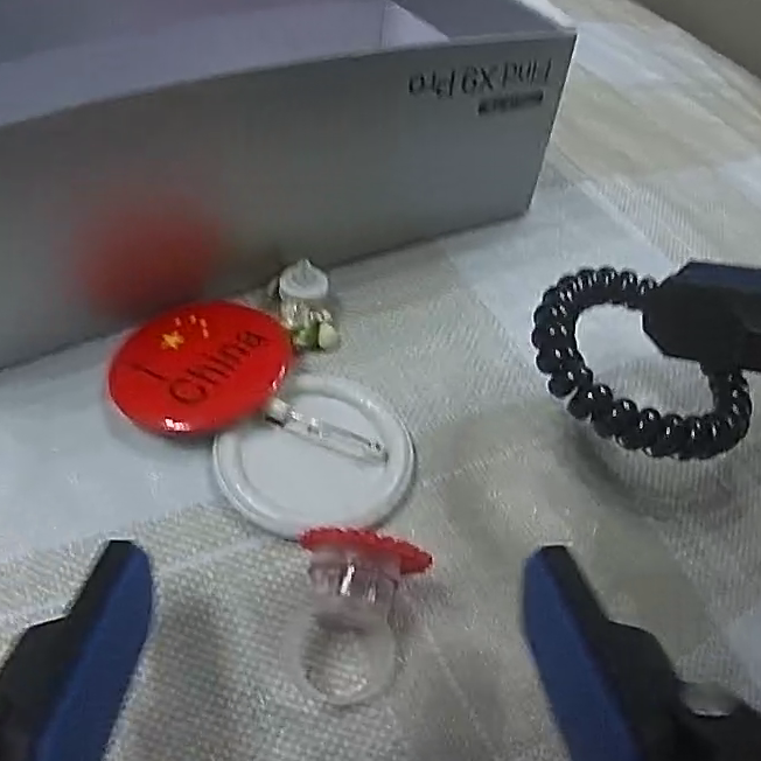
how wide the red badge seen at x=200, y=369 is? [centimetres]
about 4.1 cm

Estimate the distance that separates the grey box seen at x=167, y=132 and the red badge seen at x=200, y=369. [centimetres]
about 5.1 cm

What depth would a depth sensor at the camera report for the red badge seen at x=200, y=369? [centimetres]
about 15.6 cm

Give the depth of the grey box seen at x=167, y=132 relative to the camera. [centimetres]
about 13.8 cm

